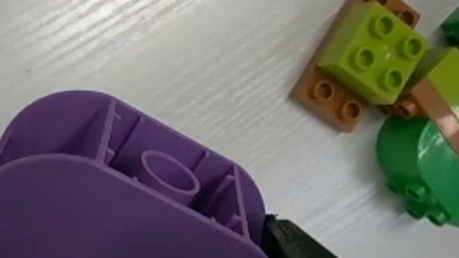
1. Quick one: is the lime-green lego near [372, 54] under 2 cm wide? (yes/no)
No.
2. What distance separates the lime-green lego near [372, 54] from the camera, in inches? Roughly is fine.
I'd say 11 in.
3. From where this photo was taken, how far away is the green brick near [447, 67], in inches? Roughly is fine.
It's roughly 11 in from the lens.
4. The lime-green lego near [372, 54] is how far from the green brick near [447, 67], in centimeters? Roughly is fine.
Close to 4 cm.
